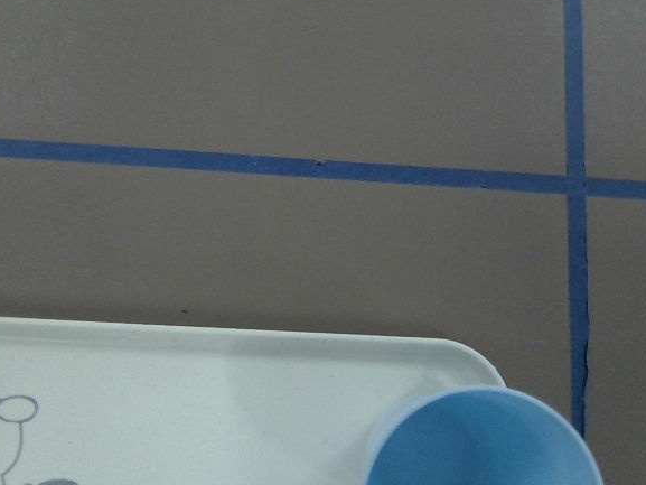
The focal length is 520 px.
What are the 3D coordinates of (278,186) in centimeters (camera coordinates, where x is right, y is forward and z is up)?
(-2.3, 26.5, 2.8)

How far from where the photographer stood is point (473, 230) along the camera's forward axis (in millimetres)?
262

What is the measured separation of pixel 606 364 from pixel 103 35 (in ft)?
1.01

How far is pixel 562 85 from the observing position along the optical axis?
0.913 ft

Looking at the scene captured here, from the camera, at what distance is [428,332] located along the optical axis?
0.823ft

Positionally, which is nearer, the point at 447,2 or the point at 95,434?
the point at 95,434

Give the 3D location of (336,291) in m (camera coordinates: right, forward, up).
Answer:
(0.007, 0.254, -0.024)

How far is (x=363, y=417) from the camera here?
9.52 inches

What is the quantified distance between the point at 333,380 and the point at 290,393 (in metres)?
0.02

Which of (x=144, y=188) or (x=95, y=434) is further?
(x=144, y=188)

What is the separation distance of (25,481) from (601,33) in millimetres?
367

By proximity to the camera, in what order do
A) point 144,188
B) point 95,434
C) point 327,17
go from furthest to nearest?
point 327,17 > point 144,188 > point 95,434

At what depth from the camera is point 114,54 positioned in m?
0.28

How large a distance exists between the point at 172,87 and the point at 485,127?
6.48 inches

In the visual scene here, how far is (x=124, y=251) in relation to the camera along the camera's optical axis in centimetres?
25.7

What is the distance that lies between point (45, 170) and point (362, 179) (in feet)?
0.53

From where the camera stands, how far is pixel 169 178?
26.5 cm

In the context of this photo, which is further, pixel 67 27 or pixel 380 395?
pixel 67 27

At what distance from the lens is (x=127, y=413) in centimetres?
24.1

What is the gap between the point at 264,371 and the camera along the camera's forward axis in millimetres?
245

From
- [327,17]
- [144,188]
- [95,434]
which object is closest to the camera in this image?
[95,434]

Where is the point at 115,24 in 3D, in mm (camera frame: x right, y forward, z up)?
(-111, 282, 117)

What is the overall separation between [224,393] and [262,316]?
0.04 metres
